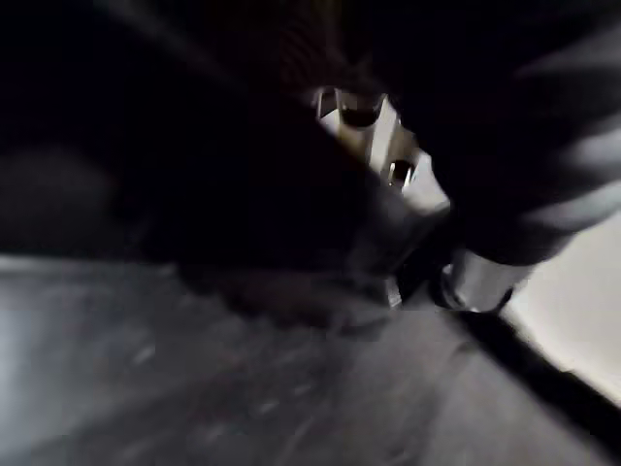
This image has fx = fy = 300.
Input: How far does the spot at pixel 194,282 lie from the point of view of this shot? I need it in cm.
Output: Approximately 8.8 centimeters.
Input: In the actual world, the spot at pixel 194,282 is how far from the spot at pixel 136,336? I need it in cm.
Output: Approximately 2.0 centimeters.
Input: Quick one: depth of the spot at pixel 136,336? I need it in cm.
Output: Approximately 7.4 centimeters.
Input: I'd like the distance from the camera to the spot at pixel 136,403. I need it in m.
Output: Approximately 0.064 meters.
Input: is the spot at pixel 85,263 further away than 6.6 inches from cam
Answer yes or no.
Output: No.
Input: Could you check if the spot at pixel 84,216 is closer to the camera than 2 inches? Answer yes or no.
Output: No.
